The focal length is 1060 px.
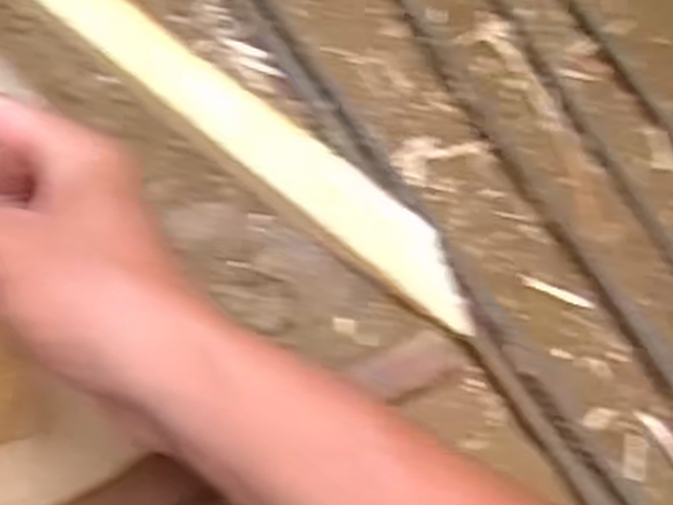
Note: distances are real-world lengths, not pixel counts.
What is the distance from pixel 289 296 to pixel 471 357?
10.3 centimetres

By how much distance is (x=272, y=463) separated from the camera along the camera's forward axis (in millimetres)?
299

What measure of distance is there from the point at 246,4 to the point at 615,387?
0.986 ft

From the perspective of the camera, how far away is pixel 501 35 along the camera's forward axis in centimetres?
64.1

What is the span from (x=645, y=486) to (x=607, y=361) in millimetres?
71

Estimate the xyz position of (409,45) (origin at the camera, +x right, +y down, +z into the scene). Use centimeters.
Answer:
(4.3, -12.3, 63.4)

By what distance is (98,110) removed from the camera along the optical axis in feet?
1.86

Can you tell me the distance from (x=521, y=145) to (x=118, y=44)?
24.0cm

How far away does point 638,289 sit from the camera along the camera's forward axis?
60.3 cm

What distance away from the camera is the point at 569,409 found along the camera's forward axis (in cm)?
58.9

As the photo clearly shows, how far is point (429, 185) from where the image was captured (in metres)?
0.61

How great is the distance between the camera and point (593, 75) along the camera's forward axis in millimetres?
634

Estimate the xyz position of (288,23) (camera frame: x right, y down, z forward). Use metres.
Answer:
(-0.028, -0.132, 0.609)

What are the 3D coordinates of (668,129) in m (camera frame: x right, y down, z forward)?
(0.194, -0.072, 0.629)

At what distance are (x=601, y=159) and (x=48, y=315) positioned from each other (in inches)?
15.54

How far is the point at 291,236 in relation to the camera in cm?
58.4

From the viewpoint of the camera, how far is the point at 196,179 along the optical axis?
22.00 inches

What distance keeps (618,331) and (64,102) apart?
1.093ft
